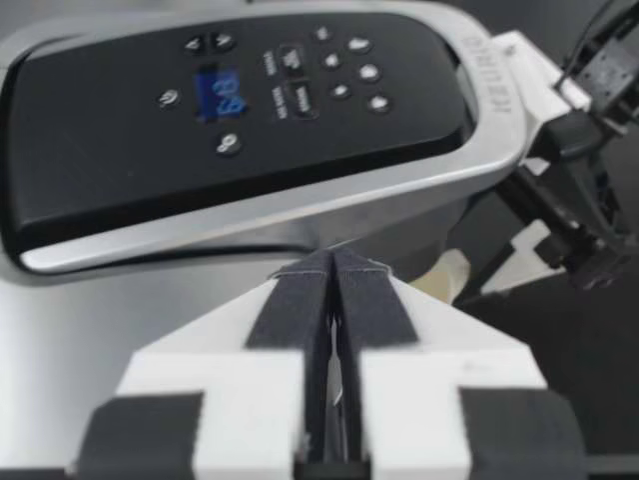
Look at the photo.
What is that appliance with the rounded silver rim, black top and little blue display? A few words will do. A Keurig coffee maker
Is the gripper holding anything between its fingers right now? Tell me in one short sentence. No object can be seen held between the gripper's fingers.
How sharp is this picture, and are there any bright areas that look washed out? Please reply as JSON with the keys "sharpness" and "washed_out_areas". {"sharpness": "soft and somewhat blurry", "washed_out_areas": true}
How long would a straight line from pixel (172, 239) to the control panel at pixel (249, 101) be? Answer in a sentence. The distance of pixel (172, 239) from the control panel at pixel (249, 101) is about 61 mm.
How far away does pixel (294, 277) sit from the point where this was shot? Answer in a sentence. The camera is separated from pixel (294, 277) by 101 mm.
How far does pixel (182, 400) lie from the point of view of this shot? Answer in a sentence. Relative to the camera, pixel (182, 400) sits at a depth of 60 mm.
